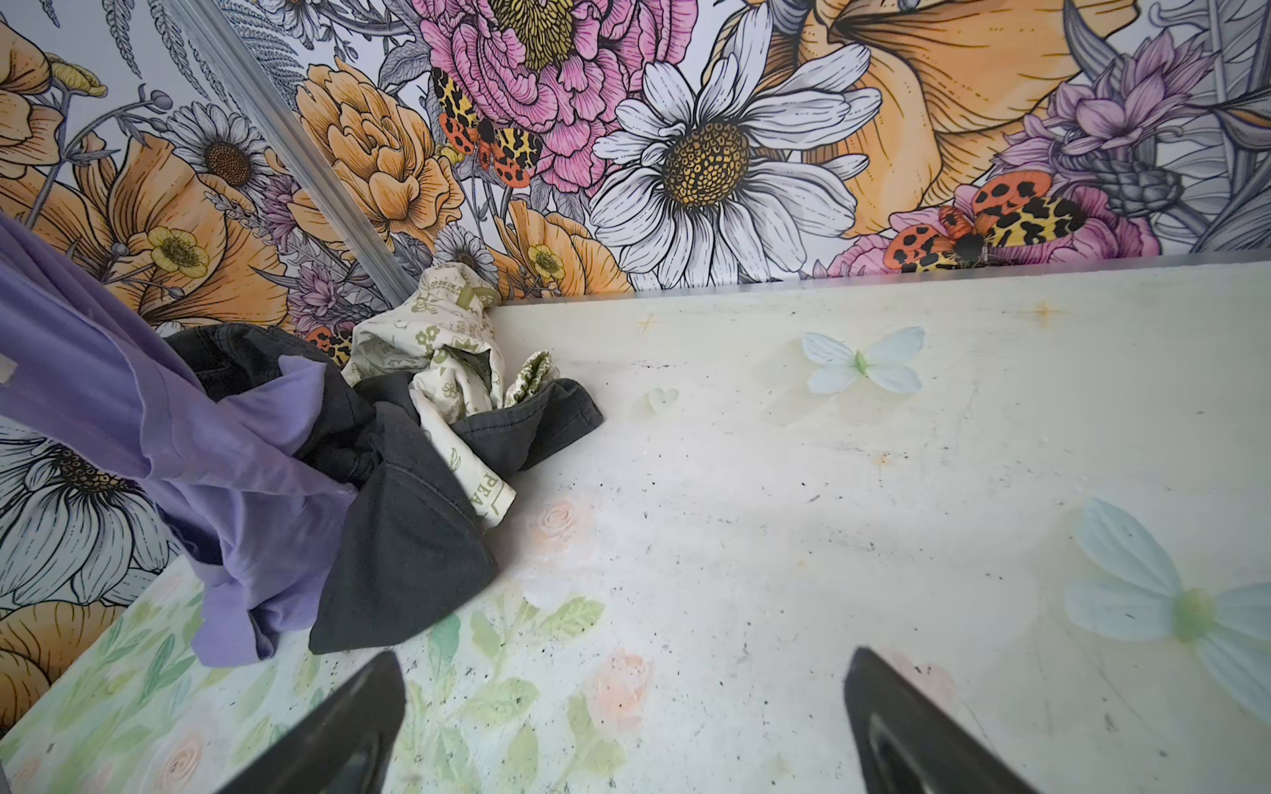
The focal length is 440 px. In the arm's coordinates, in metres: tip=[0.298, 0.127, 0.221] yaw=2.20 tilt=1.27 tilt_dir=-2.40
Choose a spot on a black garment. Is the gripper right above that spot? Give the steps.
Black garment: pixel (412, 566)
Spot straight below the gripper: below the picture
Gap right in the picture ~ -0.246 m
Gap up in the picture ~ 0.154 m
Picture right, in the arm's axes = (cos(yaw), sin(yaw)) = (cos(2.20), sin(2.20)) = (-0.589, 0.808)
Picture up, in the arm's axes = (-sin(yaw), cos(yaw)) = (-0.808, -0.589)
Move = gap right * picture right + gap up * picture up = -0.246 * (-0.589, 0.808) + 0.154 * (-0.808, -0.589) = (0.020, -0.289) m
Goal = tip + move = (0.298, 0.127) + (0.020, -0.289) = (0.318, -0.162) m
Distance to move = sqrt(0.020**2 + (-0.289)**2) = 0.290 m
Lined up (within 0.02 m)? 0.290 >= 0.02, so no
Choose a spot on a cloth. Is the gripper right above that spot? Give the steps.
Cloth: pixel (99, 387)
Spot straight below the gripper: below the picture
Gap right in the picture ~ -0.346 m
Gap up in the picture ~ 0.189 m
Picture right, in the arm's axes = (cos(yaw), sin(yaw)) = (cos(2.20), sin(2.20)) = (-0.589, 0.808)
Picture up, in the arm's axes = (-sin(yaw), cos(yaw)) = (-0.808, -0.589)
Move = gap right * picture right + gap up * picture up = -0.346 * (-0.589, 0.808) + 0.189 * (-0.808, -0.589) = (0.051, -0.391) m
Goal = tip + move = (0.298, 0.127) + (0.051, -0.391) = (0.349, -0.264) m
Distance to move = sqrt(0.051**2 + (-0.391)**2) = 0.394 m
Lined up (within 0.02 m)? 0.394 >= 0.02, so no
